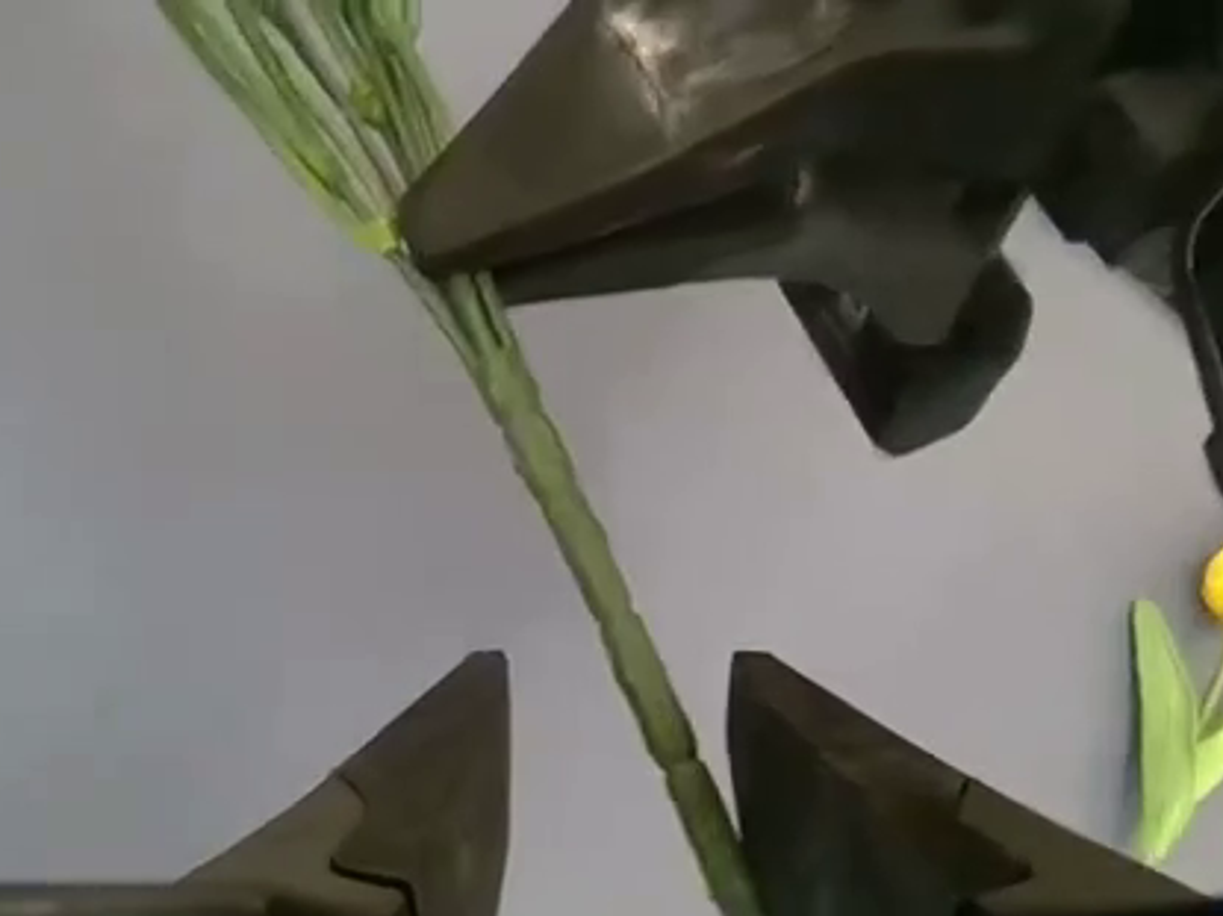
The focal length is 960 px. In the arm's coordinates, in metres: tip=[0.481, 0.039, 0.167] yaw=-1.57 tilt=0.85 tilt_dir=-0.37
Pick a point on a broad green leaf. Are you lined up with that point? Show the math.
Broad green leaf: at (1162, 687)
Going straight down, the gripper lands at: (334, 836)
Offset right in the picture ≈ 0.302 m
Offset up in the picture ≈ 0.066 m
Picture right, in the arm's axes = (cos(yaw), sin(yaw)) = (cos(-1.57), sin(-1.57)) = (0.001, -1.000)
Picture up, in the arm's axes = (-sin(yaw), cos(yaw)) = (1.000, 0.001)
Move = offset right × picture right + offset up × picture up = 0.302 × (0.001, -1.000) + 0.066 × (1.000, 0.001) = (0.066, -0.302) m
Goal = tip + move = (0.481, 0.039) + (0.066, -0.302) = (0.547, -0.263) m
Distance to move = √(0.066² + (-0.302)²) = 0.309 m
Lined up (within 0.02 m)? 0.309 ≥ 0.02, so no
